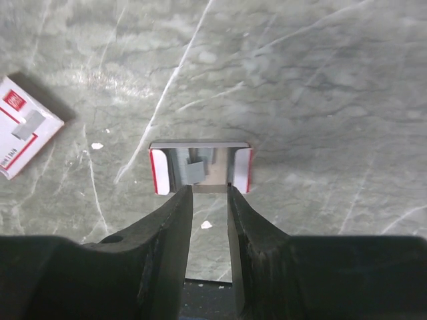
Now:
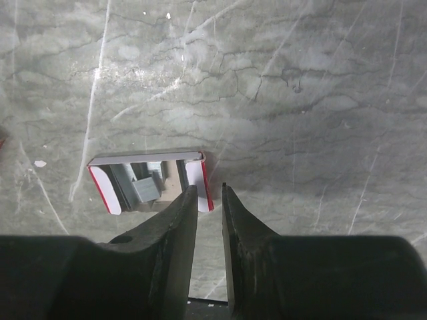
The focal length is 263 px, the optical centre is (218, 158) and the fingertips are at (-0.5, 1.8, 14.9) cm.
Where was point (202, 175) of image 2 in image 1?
[248, 161]
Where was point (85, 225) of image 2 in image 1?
[122, 207]
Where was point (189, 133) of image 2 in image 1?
[240, 126]
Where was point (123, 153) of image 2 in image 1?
[179, 139]
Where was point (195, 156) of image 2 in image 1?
[244, 145]
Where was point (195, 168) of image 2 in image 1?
[243, 154]
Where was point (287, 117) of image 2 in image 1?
[317, 119]
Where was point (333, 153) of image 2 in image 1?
[346, 149]
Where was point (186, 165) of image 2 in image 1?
[237, 151]
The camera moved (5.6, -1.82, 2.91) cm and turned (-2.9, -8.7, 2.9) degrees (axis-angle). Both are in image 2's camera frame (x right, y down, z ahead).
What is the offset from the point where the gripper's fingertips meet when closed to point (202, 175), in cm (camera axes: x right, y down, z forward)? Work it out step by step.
Same point in image 1: (248, 161)
Lens distortion: small
Corrected for the turn = (248, 161) rotated by (2.9, 8.7, -2.9) degrees = (289, 145)
Disparity in x = 289 - 202 = 87 px
Pixels from centre = 289 - 218 = 71 px
Depth = (focal length * move right - pixels from centre * move ahead) / disparity = (263 * 5.6 - 71 * 2.91) / 87 = (1472.8 - 206.61) / 87 = 1266.19 / 87 = 14.6 cm
Right of the camera = (x - centre x) * depth / focal length = (202 - 218) * 14.6 / 263 = -0.9 cm
Down from the camera = (y - centre y) * depth / focal length = (175 - 158) * 14.6 / 263 = 0.9 cm
From the fingertips = (right, down, depth) - fingertips = (-0.9, 0.9, 14.6) - (-0.5, 1.8, 14.9) = (-0.4, -0.9, -0.3) cm
Would the fingertips close on that exact spot? yes
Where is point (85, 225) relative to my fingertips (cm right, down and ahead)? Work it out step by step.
Same point in image 1: (122, 207)
Lens distortion: small
Corrected for the turn = (122, 207) rotated by (2.9, 8.7, -2.9) degrees = (168, 195)
Disparity in x = 168 - 85 = 83 px
Pixels from centre = 168 - 218 = -50 px
Depth = (focal length * move right - pixels from centre * move ahead) / disparity = (263 * 5.6 - (-50) * 2.91) / 83 = (1472.8 - (-145.5)) / 83 = 1618.3 / 83 = 19.5 cm
Right of the camera = (x - centre x) * depth / focal length = (85 - 218) * 19.5 / 263 = -9.9 cm
Down from the camera = (y - centre y) * depth / focal length = (225 - 158) * 19.5 / 263 = 5.0 cm
From the fingertips = (right, down, depth) - fingertips = (-9.9, 5.0, 19.5) - (-0.5, 1.8, 14.9) = (-9.4, 3.2, 4.6) cm
Would the fingertips close on that exact spot? no
